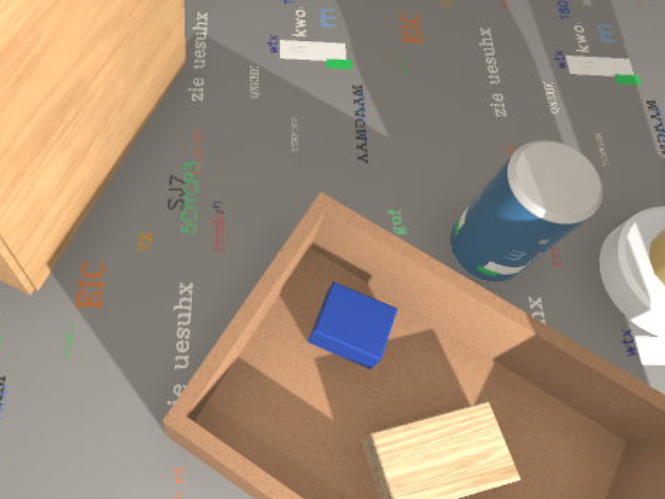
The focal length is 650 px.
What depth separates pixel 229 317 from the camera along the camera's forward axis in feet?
1.680

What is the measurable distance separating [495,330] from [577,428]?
0.105m

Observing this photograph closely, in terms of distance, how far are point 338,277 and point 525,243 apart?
0.470 feet

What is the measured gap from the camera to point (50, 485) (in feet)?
1.438

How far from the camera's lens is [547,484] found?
1.669 ft

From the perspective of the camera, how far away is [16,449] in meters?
0.442

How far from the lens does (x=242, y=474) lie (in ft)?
1.306

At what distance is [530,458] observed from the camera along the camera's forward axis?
0.514 metres

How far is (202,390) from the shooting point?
413 mm

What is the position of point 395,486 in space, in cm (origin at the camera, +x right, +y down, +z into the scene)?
(4.0, 16.0, 45.4)

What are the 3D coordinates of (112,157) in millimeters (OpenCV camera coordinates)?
(-186, -78, 523)

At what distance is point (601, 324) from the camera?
57.3 centimetres

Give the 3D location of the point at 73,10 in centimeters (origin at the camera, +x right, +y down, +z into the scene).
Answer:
(-15.4, -14.2, 36.1)

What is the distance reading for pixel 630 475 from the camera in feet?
1.647
